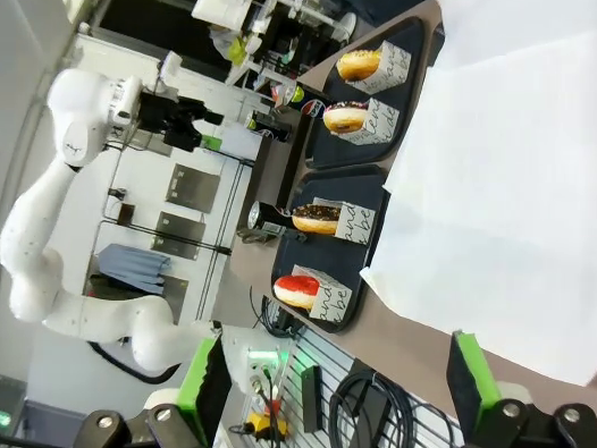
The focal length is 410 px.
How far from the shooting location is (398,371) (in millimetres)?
455

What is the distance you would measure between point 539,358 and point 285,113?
37.85 inches

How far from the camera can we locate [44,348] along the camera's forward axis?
12.456 ft

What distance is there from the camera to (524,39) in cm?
37.1

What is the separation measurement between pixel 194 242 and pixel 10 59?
8.930 feet

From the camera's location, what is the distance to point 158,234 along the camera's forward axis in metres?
4.307

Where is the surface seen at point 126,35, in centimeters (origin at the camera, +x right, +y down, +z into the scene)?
(-197.3, -211.9, 404.4)

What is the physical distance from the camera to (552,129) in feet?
1.065

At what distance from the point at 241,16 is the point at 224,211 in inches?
91.28

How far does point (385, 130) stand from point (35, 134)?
14.396 ft

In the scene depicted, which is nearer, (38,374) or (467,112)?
(467,112)

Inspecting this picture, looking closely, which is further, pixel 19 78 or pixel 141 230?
pixel 141 230

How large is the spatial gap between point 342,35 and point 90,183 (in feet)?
9.635

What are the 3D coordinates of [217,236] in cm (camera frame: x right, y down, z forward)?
(-91.0, 13.8, 454.4)

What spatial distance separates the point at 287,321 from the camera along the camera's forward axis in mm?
1071

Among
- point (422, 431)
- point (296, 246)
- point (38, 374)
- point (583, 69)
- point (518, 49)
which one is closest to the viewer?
point (583, 69)

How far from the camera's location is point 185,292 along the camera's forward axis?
445.4cm

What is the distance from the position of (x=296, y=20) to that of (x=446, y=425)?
3400 millimetres

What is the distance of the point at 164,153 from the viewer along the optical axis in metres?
4.279

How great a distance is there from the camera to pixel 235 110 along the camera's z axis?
4.534m

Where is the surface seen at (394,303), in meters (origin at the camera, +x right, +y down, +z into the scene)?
(0.107, 0.089, 0.444)

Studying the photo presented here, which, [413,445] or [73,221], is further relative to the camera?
[73,221]

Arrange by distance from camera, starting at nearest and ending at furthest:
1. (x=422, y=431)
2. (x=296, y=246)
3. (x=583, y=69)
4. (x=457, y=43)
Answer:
(x=583, y=69), (x=457, y=43), (x=422, y=431), (x=296, y=246)
